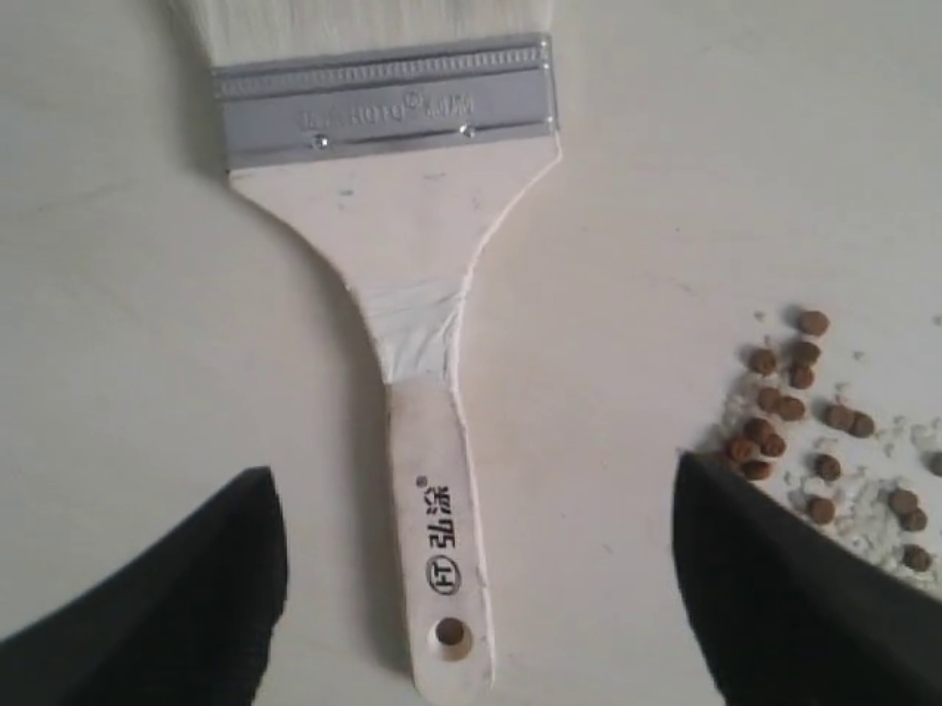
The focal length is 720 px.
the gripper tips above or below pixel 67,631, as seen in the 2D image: above
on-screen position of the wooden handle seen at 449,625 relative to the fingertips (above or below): below
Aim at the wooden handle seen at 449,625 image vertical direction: down
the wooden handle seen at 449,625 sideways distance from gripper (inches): left by 0.3
